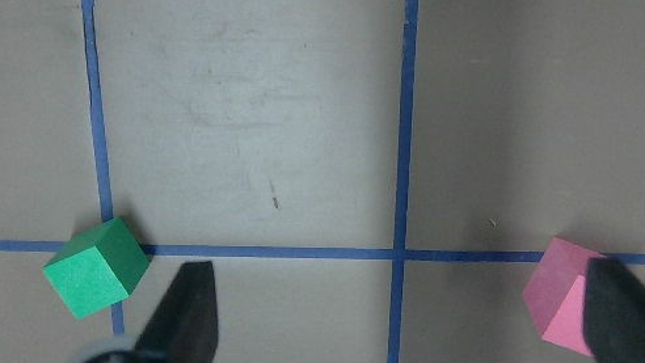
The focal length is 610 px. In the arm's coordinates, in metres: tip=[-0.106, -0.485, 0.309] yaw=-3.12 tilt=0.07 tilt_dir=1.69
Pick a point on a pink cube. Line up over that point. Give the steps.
Pink cube: at (552, 294)
Going straight down, the gripper lands at: (376, 60)
Offset right in the picture ≈ 0.133 m
Offset up in the picture ≈ -0.177 m
Picture right, in the arm's axes = (cos(yaw), sin(yaw)) = (cos(-3.12), sin(-3.12)) = (-1.000, -0.022)
Picture up, in the arm's axes = (-sin(yaw), cos(yaw)) = (0.022, -1.000)
Move = offset right × picture right + offset up × picture up = 0.133 × (-1.000, -0.022) + (-0.177) × (0.022, -1.000) = (-0.137, 0.174) m
New position = tip + move = (-0.106, -0.485) + (-0.137, 0.174) = (-0.243, -0.311) m
Length of the move = √((-0.137)² + 0.174²) = 0.221 m
Already lined up (within 0.02 m)? 0.221 ≥ 0.02, so no
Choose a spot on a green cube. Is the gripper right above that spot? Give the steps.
Green cube: at (96, 271)
Going straight down, the gripper lands at: (376, 60)
Offset right in the picture ≈ -0.210 m
Offset up in the picture ≈ -0.146 m
Picture right, in the arm's axes = (cos(yaw), sin(yaw)) = (cos(-3.12), sin(-3.12)) = (-1.000, -0.022)
Picture up, in the arm's axes = (-sin(yaw), cos(yaw)) = (0.022, -1.000)
Move = offset right × picture right + offset up × picture up = -0.210 × (-1.000, -0.022) + (-0.146) × (0.022, -1.000) = (0.207, 0.151) m
New position = tip + move = (-0.106, -0.485) + (0.207, 0.151) = (0.101, -0.334) m
Length of the move = √(0.207² + 0.151²) = 0.256 m
Lined up (within 0.02 m)? 0.256 ≥ 0.02, so no
